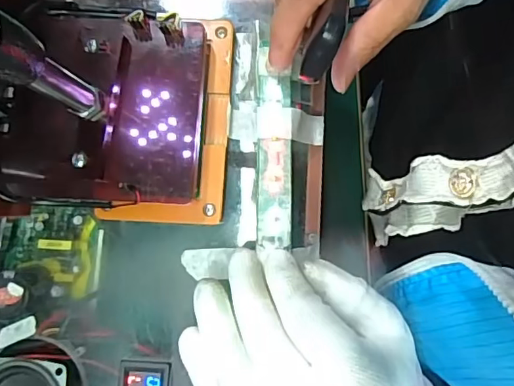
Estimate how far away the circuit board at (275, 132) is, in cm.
27.9
